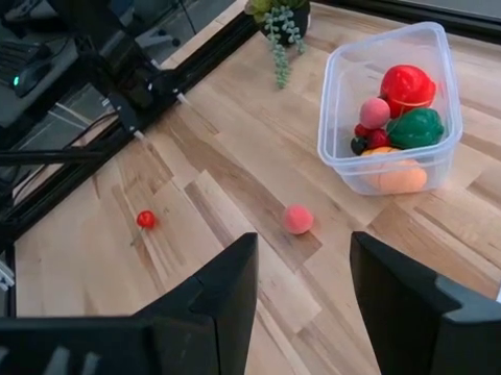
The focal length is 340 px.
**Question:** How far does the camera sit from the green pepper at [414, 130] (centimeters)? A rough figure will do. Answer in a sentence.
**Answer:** The depth of the green pepper at [414, 130] is 34 centimeters.

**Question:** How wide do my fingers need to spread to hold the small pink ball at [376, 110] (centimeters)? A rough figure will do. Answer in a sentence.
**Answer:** The small pink ball at [376, 110] measures 3 centimeters across.

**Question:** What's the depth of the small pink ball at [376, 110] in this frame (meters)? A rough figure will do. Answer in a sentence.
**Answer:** Seen from the camera, the small pink ball at [376, 110] lies at a depth of 0.37 meters.

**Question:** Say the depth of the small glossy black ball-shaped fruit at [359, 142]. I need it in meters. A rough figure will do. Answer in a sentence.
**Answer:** Seen from the camera, the small glossy black ball-shaped fruit at [359, 142] lies at a depth of 0.38 meters.

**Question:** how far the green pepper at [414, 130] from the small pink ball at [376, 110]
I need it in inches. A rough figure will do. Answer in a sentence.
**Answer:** The vector from the green pepper at [414, 130] to the small pink ball at [376, 110] has a length of 2 inches.

